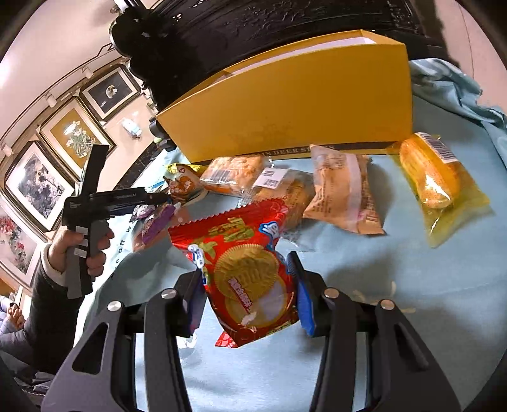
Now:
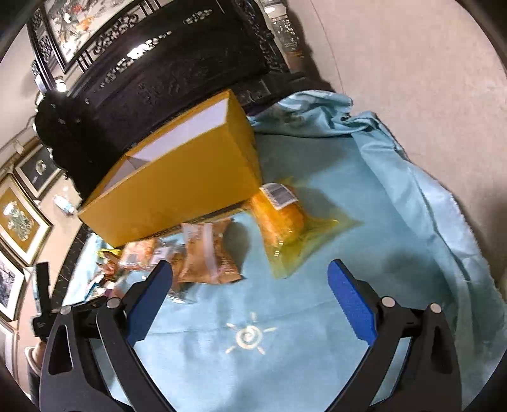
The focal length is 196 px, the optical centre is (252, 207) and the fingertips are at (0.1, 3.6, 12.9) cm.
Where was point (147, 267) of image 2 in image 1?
[244, 189]
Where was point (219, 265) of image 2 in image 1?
[363, 208]
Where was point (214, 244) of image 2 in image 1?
[362, 179]
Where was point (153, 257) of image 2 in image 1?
[257, 177]
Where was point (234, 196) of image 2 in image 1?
[377, 133]
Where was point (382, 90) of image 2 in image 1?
out of view
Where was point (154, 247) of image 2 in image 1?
[258, 167]
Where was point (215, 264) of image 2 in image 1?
[358, 206]
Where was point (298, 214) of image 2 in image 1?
[463, 176]
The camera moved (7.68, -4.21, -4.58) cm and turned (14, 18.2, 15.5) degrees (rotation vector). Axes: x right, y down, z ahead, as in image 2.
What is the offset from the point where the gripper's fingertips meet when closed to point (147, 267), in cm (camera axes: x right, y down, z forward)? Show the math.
Match in image 1: (244, 189)
Lens distortion: too large to triangulate
Depth ≈ 24.1 cm
Right of the camera ≈ -14.9 cm
Down from the camera ≈ 8.5 cm
Offset = (right, down, depth) - fingertips = (-14.9, 8.5, 24.1) - (0.1, 3.6, 12.9) = (-15.0, 4.9, 11.2) cm
Between the fingers? no
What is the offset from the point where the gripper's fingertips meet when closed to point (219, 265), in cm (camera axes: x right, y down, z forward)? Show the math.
Match in image 1: (363, 208)
Lens distortion: too large to triangulate
Depth ≈ 19.9 cm
Right of the camera ≈ -3.4 cm
Down from the camera ≈ 6.1 cm
Offset = (right, down, depth) - fingertips = (-3.4, 6.1, 19.9) - (0.1, 3.6, 12.9) = (-3.5, 2.5, 7.0) cm
Between the fingers? no
